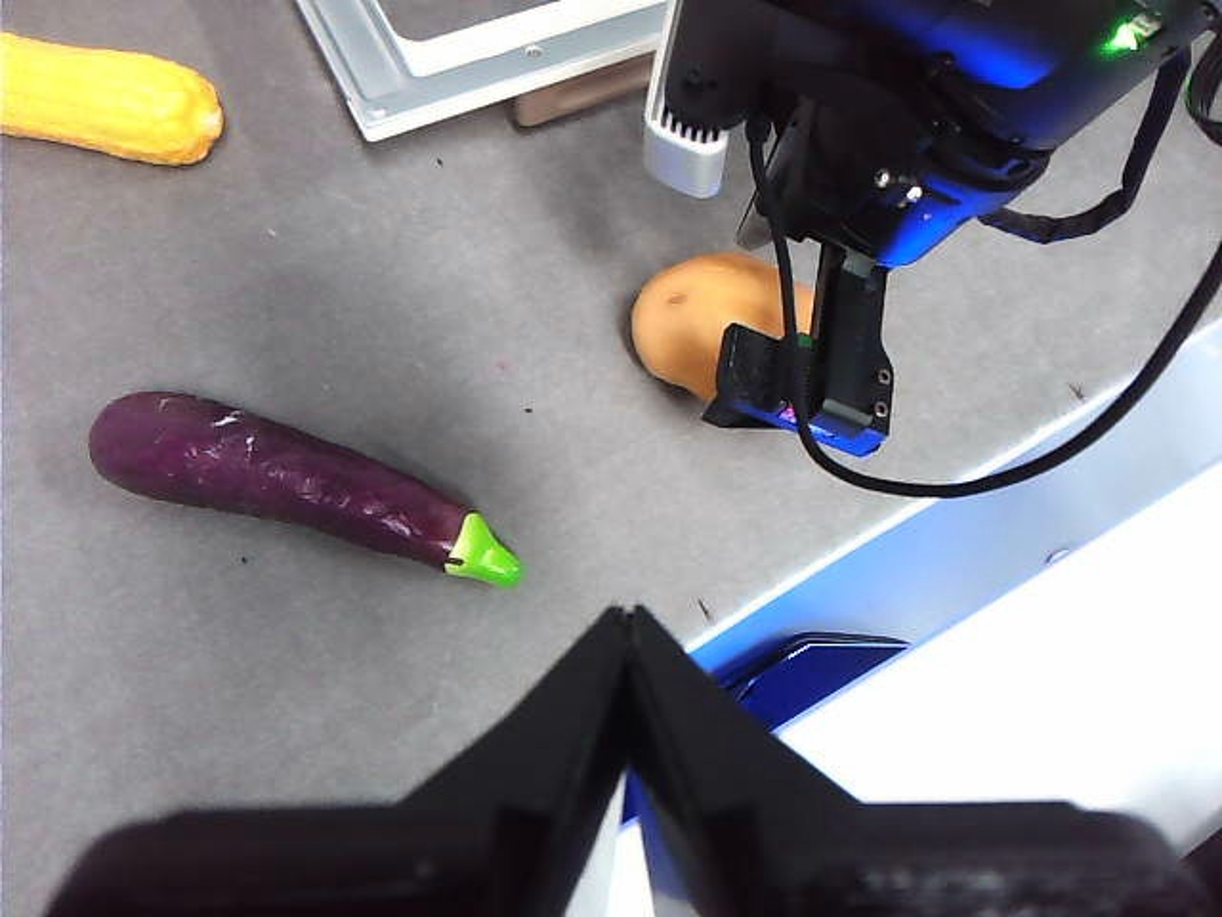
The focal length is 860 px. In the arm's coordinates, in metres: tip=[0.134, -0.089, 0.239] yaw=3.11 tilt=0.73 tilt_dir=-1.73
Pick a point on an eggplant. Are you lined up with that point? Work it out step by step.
Eggplant: pixel (296, 476)
Spot straight below the gripper: (562, 746)
Error right in the image: about -0.101 m
Error up in the image: about 0.092 m
Image right, in the arm's axes = (cos(yaw), sin(yaw)) = (cos(3.11), sin(3.11)) = (-1.000, 0.032)
Image up, in the arm's axes = (-sin(yaw), cos(yaw)) = (-0.032, -1.000)
Move = error right * image right + error up * image up = -0.101 * (-1.000, 0.032) + 0.092 * (-0.032, -1.000) = (0.098, -0.095) m
Goal = tip + move = (0.134, -0.089) + (0.098, -0.095) = (0.232, -0.184) m
Length of the move = sqrt(0.098^2 + (-0.095)^2) = 0.136 m
Lined up (within 0.02 m)? 0.136 >= 0.02, so no
